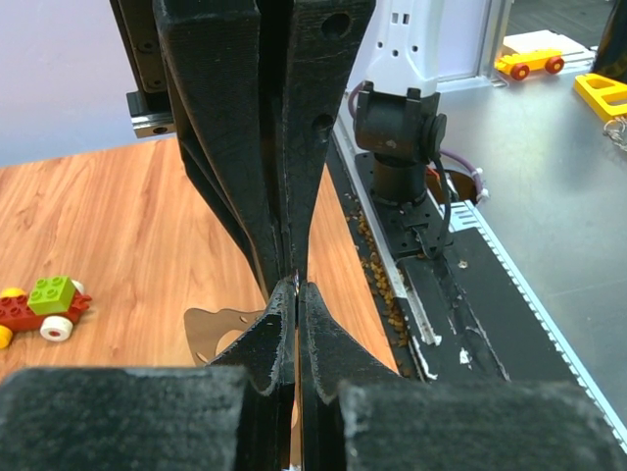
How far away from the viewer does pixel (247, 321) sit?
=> The camera is 420 mm from pixel (247, 321).
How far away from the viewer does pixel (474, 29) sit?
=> The camera is 709 mm from pixel (474, 29).
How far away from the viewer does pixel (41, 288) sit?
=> The camera is 414 mm from pixel (41, 288).
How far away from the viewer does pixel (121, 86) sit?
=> The camera is 692 mm from pixel (121, 86).
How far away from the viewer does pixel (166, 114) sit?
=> The camera is 167 mm from pixel (166, 114).
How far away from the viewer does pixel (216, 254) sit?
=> The camera is 492 mm from pixel (216, 254).
